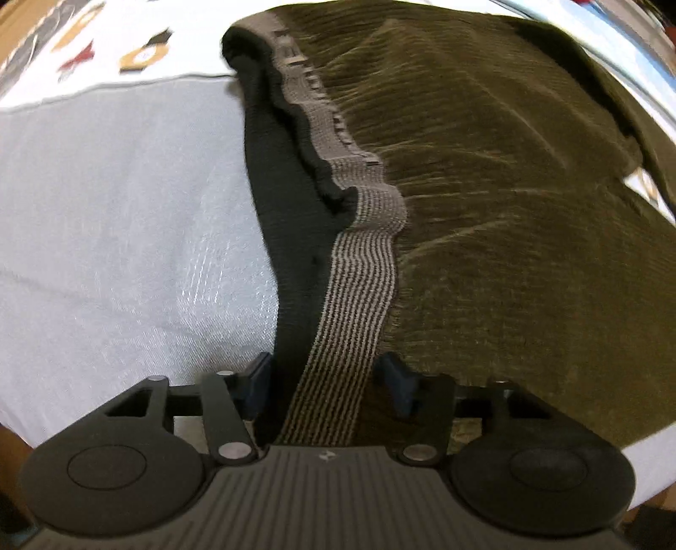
[request] From this vantage point, how far off is the spot at (x=126, y=255)? Roughly is fine.
[reply] It's 0.20 metres away.
[request] What depth would a depth sensor at the camera report for the spot at (x=159, y=303)? Roughly is fine.
[reply] Depth: 0.19 metres.
[request] Which one is more in the foreground, the spot at (x=272, y=285) or the spot at (x=224, y=72)?
[reply] The spot at (x=272, y=285) is closest.
[request] The spot at (x=164, y=311) from the spot at (x=272, y=285), distance? Roughly is fine.
[reply] Roughly 0.08 metres in a straight line.
[request] Along the viewing direction, how far away is the spot at (x=197, y=272)? Roughly is fine.
[reply] 0.20 metres or so.
[request] What depth would a depth sensor at the camera report for the spot at (x=164, y=311)? Roughly is fine.
[reply] The spot at (x=164, y=311) sits about 0.19 metres away.
[request] So how far is the spot at (x=224, y=72) from the spot at (x=197, y=272)? Roughly is fine.
[reply] Approximately 0.20 metres.
